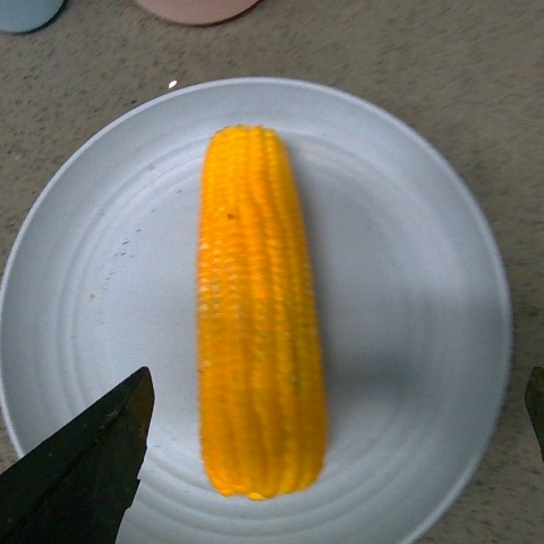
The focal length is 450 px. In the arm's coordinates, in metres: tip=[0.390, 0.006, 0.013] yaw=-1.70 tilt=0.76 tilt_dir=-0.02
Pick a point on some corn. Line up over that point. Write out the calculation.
Corn: pixel (262, 401)
Going straight down, the gripper lands at: (334, 381)
Offset right in the image ~ -0.026 m
Offset up in the image ~ -0.007 m
Image right, in the arm's axes = (cos(yaw), sin(yaw)) = (cos(-1.70), sin(-1.70)) = (-0.129, -0.992)
Image up, in the arm's axes = (-sin(yaw), cos(yaw)) = (0.992, -0.129)
Move = offset right * image right + offset up * image up = -0.026 * (-0.129, -0.992) + (-0.007) * (0.992, -0.129) = (-0.004, 0.027) m
Goal = tip + move = (0.390, 0.006) + (-0.004, 0.027) = (0.386, 0.033) m
Length of the move = sqrt((-0.004)**2 + 0.027**2) = 0.027 m
Lined up to begin with (within 0.02 m)? 0.027 >= 0.02, so no
